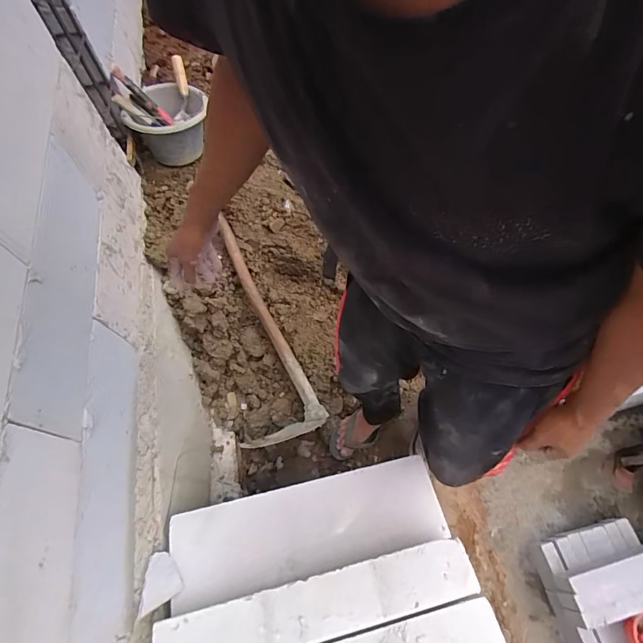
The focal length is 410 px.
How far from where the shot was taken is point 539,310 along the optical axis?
0.369 meters

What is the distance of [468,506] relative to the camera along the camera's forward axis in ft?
3.795

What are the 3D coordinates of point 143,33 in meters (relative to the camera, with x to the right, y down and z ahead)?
(-0.656, -1.060, 1.519)

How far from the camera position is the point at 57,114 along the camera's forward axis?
0.842 m

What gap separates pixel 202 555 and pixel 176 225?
86.5 cm

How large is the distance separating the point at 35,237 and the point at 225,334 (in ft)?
1.919

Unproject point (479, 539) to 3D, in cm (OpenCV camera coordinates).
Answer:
(43.2, 59.4, 112.3)

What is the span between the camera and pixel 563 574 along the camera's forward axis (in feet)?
6.677

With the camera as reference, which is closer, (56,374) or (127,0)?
(56,374)

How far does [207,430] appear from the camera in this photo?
1.213m

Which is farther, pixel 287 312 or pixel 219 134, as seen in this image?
pixel 287 312

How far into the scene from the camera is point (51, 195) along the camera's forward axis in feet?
2.556

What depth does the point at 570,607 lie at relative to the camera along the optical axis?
6.560 ft

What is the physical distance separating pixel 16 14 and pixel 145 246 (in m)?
0.549

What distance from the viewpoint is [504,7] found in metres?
0.144

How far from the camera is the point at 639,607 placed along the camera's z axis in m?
1.898

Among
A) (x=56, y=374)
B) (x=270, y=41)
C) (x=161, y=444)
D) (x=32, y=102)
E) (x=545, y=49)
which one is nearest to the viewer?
(x=545, y=49)

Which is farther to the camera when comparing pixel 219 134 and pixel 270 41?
pixel 219 134

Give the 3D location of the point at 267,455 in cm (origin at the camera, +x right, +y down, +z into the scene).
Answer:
(-17.3, 42.5, 131.1)

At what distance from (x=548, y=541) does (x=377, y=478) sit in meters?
1.875

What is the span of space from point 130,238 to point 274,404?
2.016 ft

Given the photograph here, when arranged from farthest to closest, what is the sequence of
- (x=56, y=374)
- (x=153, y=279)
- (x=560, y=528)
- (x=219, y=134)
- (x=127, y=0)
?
1. (x=560, y=528)
2. (x=127, y=0)
3. (x=153, y=279)
4. (x=56, y=374)
5. (x=219, y=134)

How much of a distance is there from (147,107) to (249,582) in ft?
4.311
